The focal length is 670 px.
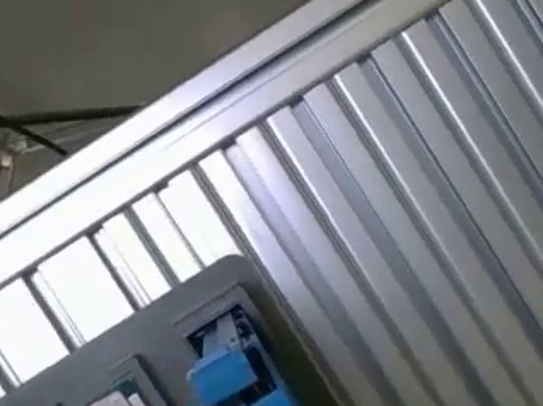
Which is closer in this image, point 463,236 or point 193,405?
point 193,405

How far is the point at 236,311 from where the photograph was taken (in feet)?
0.983

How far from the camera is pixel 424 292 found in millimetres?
345

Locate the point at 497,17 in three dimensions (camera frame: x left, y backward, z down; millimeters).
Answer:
(-112, -359, -91)

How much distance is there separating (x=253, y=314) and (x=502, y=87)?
0.170 meters

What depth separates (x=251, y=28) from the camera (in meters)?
1.163

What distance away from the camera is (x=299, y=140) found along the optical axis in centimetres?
34.4

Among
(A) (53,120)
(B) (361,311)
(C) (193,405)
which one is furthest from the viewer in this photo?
(A) (53,120)

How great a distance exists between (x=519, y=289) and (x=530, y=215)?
37mm

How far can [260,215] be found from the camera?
0.339 meters

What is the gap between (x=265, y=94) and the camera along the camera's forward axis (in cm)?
34.4

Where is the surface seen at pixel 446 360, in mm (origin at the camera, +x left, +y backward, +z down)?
(-88, -343, 80)

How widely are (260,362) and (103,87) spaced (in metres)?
1.007

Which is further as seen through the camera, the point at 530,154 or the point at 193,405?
the point at 530,154

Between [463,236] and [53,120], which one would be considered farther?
[53,120]

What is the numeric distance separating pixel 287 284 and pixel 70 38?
3.025 feet

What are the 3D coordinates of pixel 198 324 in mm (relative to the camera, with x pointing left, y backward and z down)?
(34, -305, 57)

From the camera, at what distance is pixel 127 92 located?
1.130 metres

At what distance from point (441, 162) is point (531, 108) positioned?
53mm

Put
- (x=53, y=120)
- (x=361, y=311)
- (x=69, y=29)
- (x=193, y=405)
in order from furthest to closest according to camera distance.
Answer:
(x=69, y=29) → (x=53, y=120) → (x=361, y=311) → (x=193, y=405)

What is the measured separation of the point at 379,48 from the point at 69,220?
178mm

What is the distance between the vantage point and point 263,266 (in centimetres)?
33.8

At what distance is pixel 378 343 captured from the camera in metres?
0.341
